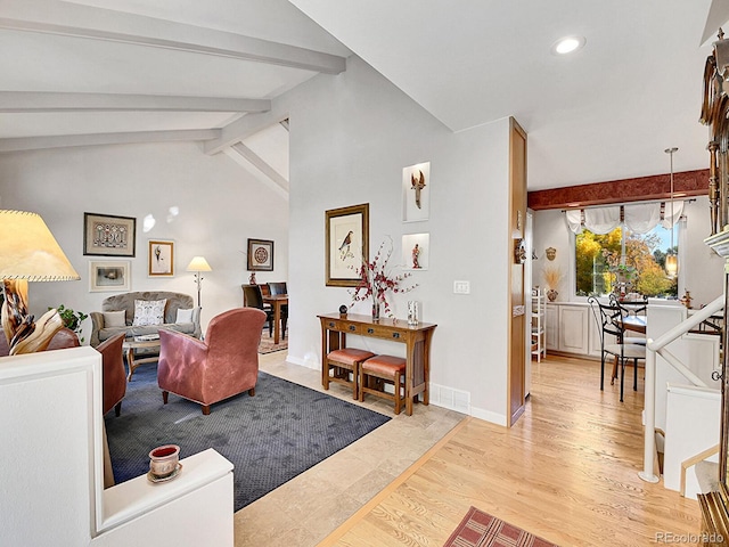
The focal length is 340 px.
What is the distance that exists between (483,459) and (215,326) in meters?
2.41

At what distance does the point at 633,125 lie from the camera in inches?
121

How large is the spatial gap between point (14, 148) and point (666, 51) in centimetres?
684

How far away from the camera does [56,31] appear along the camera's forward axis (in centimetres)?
247

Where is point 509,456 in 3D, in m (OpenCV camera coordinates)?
(1.05, 1.32, 2.42)

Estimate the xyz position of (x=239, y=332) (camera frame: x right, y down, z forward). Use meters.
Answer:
(-1.18, 0.55, 3.18)

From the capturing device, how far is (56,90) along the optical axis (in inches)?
141

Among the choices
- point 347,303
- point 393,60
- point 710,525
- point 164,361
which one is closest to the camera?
point 710,525

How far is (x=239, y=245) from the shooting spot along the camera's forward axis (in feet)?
23.6

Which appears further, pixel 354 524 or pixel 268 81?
pixel 268 81

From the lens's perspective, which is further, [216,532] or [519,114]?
[519,114]

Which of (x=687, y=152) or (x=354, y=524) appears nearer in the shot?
(x=354, y=524)

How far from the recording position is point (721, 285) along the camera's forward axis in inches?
183

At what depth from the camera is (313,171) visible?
14.9ft

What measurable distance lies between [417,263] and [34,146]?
535 cm

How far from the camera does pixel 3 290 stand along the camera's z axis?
1.17 meters

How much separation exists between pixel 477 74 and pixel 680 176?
12.5 feet

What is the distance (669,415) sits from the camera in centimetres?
210

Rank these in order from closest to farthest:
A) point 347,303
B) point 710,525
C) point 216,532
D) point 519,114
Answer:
point 710,525 → point 216,532 → point 519,114 → point 347,303

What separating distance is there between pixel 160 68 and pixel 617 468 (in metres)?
5.39

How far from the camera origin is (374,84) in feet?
12.6

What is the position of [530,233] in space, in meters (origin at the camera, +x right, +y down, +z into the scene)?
(2.51, -0.61, 5.10)

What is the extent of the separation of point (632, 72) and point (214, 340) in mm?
3740
